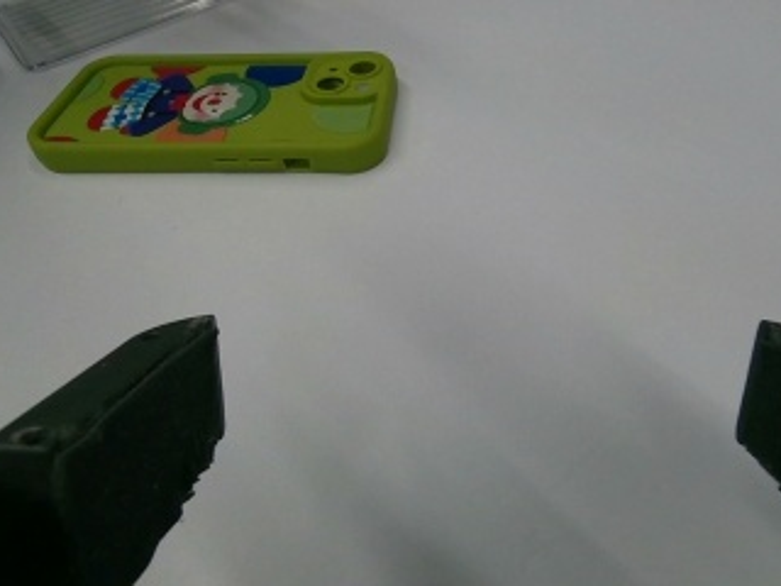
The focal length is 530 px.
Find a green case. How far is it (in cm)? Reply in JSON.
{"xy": [152, 113], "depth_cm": 23.3}
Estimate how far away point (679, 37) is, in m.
0.28
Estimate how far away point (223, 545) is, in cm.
13.2
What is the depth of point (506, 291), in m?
0.18
